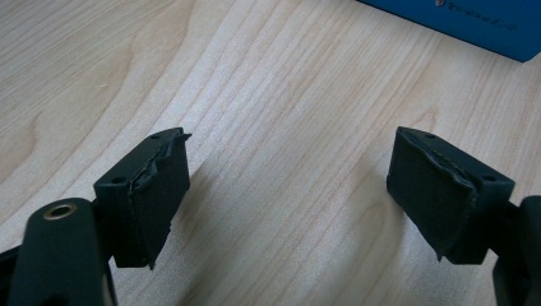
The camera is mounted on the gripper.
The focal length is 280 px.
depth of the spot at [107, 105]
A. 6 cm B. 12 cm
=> B
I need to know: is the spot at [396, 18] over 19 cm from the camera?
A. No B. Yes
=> A
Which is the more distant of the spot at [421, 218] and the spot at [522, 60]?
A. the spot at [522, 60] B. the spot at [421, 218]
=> A
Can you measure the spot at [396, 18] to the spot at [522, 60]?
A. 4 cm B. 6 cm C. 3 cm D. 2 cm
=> B
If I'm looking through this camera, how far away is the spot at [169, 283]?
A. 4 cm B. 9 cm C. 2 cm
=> B
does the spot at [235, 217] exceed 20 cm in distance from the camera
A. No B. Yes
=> A
